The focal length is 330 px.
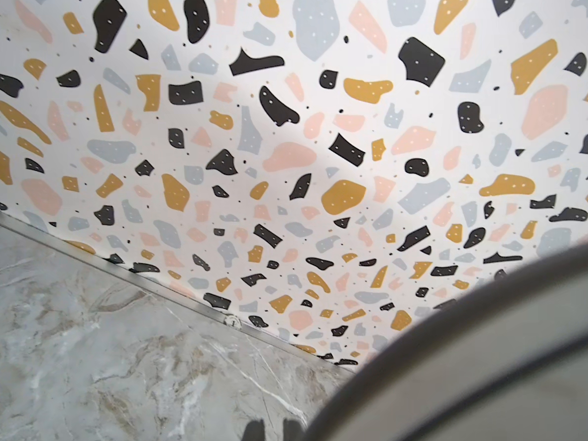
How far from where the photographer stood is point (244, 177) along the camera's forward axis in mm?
491

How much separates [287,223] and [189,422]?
326 millimetres

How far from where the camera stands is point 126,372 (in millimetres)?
471

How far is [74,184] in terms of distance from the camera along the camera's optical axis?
1.620 ft

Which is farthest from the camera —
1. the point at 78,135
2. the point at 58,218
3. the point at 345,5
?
the point at 58,218

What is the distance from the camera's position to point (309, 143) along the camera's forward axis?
0.462 metres

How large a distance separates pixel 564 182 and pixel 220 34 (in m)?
0.503

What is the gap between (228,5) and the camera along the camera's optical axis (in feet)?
1.206

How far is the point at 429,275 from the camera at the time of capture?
0.615 metres

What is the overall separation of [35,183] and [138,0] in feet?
1.007

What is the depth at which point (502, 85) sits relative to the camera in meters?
0.426

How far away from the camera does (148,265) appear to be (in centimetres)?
59.6

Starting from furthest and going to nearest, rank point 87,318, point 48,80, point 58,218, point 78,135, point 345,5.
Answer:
point 58,218 → point 87,318 → point 78,135 → point 48,80 → point 345,5

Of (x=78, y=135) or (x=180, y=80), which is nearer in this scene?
(x=180, y=80)

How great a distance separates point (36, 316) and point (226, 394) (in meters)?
0.306

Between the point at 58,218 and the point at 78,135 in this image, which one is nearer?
the point at 78,135

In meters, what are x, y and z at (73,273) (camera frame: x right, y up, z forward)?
(-0.354, -0.081, 0.513)

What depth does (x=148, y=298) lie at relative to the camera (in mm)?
568

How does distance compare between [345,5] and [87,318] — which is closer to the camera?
[345,5]

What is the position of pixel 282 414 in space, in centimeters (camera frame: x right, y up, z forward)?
(-2.2, -33.8, 58.9)

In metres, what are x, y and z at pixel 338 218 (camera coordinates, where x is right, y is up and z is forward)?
(0.070, -0.001, 0.539)

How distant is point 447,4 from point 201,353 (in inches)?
22.36

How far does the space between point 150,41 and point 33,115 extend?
192mm
